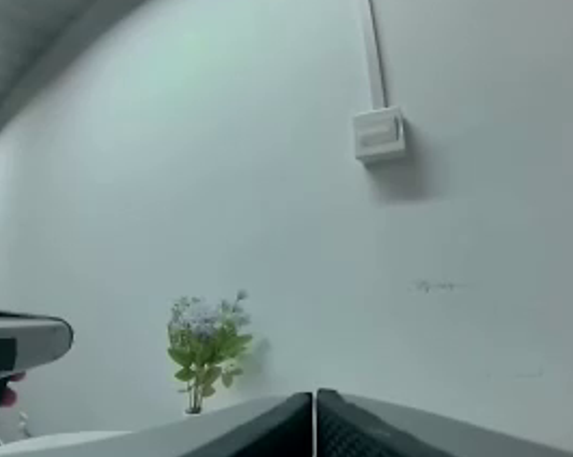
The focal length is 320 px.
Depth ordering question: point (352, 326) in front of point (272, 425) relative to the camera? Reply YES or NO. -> NO
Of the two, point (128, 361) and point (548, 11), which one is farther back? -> point (128, 361)
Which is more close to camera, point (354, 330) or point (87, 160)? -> point (354, 330)
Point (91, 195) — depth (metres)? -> ~1.019 meters
